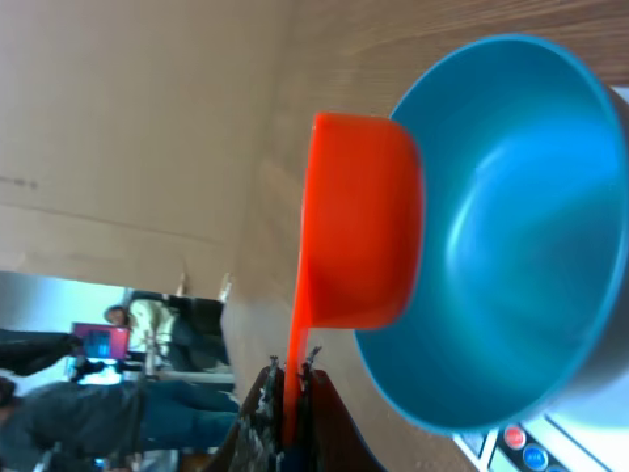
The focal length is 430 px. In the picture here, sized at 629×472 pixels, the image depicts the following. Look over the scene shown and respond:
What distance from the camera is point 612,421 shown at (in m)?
0.185

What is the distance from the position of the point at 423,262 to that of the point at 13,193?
92.2 cm

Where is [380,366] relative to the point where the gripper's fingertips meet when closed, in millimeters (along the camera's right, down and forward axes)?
(37, 33, 127)

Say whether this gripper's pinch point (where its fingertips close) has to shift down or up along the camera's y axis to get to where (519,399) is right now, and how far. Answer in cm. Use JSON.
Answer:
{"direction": "down", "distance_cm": 3.5}

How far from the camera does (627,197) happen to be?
115 millimetres

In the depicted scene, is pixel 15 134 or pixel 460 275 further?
pixel 15 134

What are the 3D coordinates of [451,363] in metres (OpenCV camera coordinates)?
(0.073, 0.068, 0.228)

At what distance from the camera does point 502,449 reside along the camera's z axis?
239 mm

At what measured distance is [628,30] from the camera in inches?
9.09

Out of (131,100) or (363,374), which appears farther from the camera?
(131,100)

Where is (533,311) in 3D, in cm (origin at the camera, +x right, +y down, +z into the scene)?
(11.0, 3.8, 21.6)

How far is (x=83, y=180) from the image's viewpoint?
89.3cm

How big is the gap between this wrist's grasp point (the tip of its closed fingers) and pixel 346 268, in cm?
2.9

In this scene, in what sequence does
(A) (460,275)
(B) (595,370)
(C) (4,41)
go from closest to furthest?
(B) (595,370), (A) (460,275), (C) (4,41)

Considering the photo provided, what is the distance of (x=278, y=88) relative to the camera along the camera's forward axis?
0.896 m

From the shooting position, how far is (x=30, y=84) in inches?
31.33

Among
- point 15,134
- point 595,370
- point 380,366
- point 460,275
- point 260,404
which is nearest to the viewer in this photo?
point 260,404

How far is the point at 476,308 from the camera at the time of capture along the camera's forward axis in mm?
248

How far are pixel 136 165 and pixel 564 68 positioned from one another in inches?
35.18

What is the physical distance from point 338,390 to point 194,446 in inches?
67.83

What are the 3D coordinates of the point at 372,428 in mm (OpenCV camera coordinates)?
(53, 174, 387)

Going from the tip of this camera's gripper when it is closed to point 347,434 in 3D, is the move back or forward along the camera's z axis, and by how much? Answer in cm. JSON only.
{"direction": "back", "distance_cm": 3.1}

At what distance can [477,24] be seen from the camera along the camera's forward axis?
0.345m

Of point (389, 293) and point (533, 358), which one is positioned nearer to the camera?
point (389, 293)

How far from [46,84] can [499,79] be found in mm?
882

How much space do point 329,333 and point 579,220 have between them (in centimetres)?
33.4
